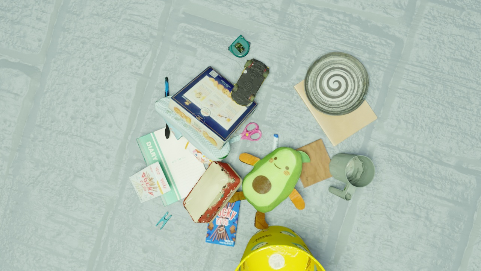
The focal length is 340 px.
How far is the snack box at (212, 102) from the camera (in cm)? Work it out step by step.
Opposite edges: (187, 84), (238, 127)
True span ≈ 18.2 cm
Span in pixels = √((238 − 187)² + (127 − 84)²) = 67 px
Depth = focal length × true span ÷ span in pixels = 340 × 18.2 ÷ 67 = 92.4 cm
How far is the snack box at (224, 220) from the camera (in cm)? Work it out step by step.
Opposite edges: (236, 200), (230, 246)
True span ≈ 13.5 cm
Span in pixels = √((236 − 230)² + (246 − 200)²) = 46 px
Depth = focal length × true span ÷ span in pixels = 340 × 13.5 ÷ 46 = 99.8 cm
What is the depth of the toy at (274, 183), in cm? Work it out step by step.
Opposite edges: (268, 154), (267, 227)
True span ≈ 20.0 cm
Span in pixels = √((268 − 267)² + (227 − 154)²) = 73 px
Depth = focal length × true span ÷ span in pixels = 340 × 20.0 ÷ 73 = 93.2 cm
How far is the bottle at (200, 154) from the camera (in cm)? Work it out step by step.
Opposite edges: (185, 144), (209, 164)
True span ≈ 8.8 cm
Span in pixels = √((209 − 185)² + (164 − 144)²) = 31 px
Depth = focal length × true span ÷ span in pixels = 340 × 8.8 ÷ 31 = 96.5 cm
